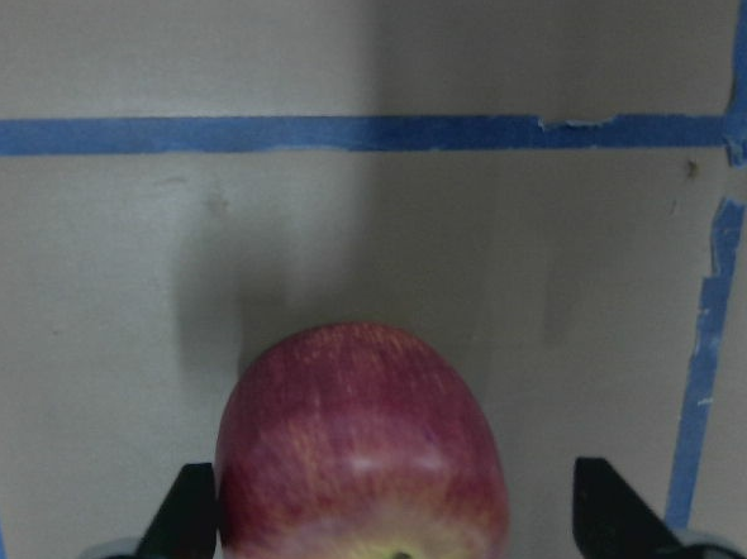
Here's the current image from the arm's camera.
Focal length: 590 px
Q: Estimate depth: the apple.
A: By my estimate, the apple is 4.9 inches from the camera.
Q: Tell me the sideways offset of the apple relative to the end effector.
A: The off-center distance of the apple from the gripper centerline is 0.4 inches left.
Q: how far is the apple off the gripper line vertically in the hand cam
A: The up/down move of the end effector in its own frame that lines it up with the apple is 0.8 inches up.
